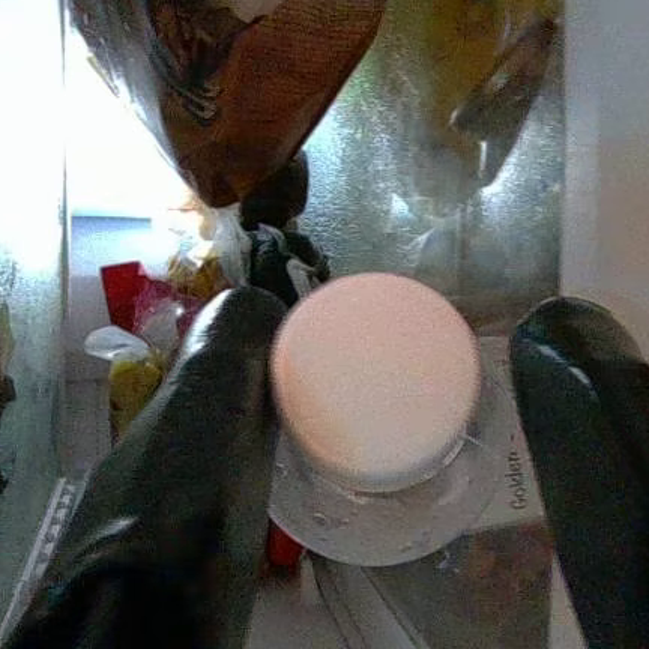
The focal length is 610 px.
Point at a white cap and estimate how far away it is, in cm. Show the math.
Location: (376, 367)
Edge pixels: (375, 274), (375, 490)
Apparent size = 490 - 274 = 216 px
Real size ≈ 3.1 cm
Distance from the camera = focal length · real size / apparent size = 610 · 3.1 / 216 = 8.8 cm
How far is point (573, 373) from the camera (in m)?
0.08
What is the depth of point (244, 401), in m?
0.08
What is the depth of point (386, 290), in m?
0.09
